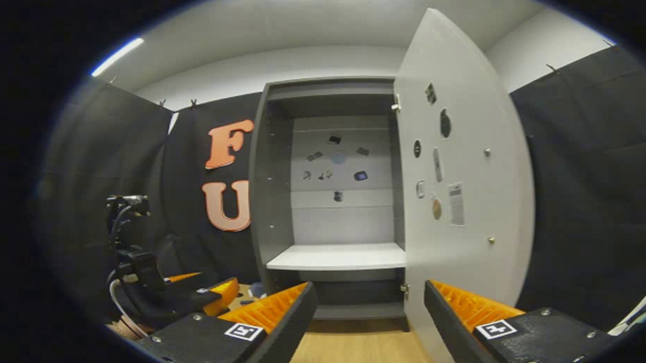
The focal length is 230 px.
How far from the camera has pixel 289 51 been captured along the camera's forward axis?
1.939m

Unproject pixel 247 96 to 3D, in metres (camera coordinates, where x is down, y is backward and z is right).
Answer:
(-0.591, -1.238, -0.482)

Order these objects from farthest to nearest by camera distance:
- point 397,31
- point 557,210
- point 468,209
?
point 397,31 > point 557,210 > point 468,209

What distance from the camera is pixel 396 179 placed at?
0.712 m

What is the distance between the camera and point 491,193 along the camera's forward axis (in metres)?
0.159

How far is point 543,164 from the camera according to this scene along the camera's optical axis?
69.0 centimetres

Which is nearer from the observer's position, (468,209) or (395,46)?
(468,209)

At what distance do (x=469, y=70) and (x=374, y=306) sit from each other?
2.369 feet

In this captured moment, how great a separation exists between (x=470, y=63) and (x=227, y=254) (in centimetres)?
126.2

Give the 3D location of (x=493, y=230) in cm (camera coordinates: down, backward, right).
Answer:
(4.8, -15.1, 14.9)

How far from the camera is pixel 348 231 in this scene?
83.0 centimetres

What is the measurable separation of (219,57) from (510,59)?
304.9cm

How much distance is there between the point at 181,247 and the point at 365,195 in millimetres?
1088

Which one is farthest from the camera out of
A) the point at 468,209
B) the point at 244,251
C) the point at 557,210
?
the point at 244,251

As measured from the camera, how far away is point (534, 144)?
755 millimetres

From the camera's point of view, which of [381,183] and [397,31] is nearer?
[381,183]

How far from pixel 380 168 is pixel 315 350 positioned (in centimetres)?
74.7

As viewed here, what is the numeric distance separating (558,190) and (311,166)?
115.1 cm

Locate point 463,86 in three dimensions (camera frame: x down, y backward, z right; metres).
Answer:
(-0.129, -0.196, 0.150)

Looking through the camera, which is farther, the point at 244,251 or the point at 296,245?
the point at 244,251

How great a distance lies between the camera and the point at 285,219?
0.790 meters

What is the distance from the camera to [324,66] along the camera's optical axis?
1875mm

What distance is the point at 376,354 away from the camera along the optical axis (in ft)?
1.316
